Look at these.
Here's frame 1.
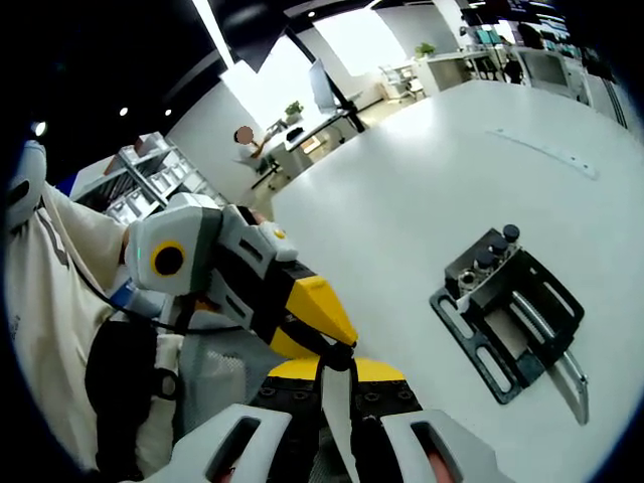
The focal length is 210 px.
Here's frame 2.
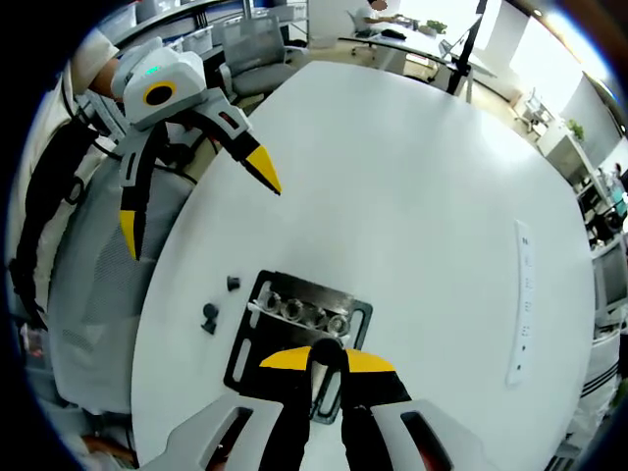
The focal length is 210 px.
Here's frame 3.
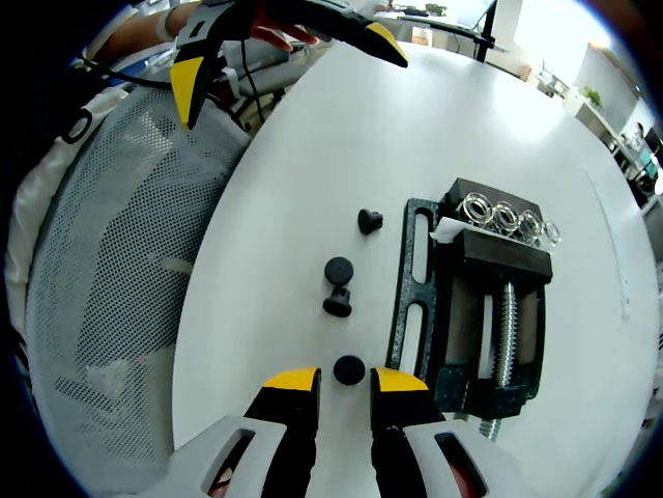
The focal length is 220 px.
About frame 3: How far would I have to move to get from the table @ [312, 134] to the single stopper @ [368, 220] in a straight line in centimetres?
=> Straight line: 13.4 centimetres.
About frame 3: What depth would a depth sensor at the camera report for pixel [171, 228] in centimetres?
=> Depth: 18.3 centimetres.
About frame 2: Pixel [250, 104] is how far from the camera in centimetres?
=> The depth is 139.2 centimetres.
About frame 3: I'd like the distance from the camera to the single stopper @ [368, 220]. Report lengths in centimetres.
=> It's roughly 15.2 centimetres from the lens.
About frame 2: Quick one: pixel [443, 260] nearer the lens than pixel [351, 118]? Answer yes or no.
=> yes
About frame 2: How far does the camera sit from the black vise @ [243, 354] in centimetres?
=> Looks like 20.7 centimetres.
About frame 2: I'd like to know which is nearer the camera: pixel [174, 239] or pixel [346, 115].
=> Closer: pixel [174, 239]
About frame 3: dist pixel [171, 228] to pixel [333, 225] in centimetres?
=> Best guess: 17.7 centimetres.
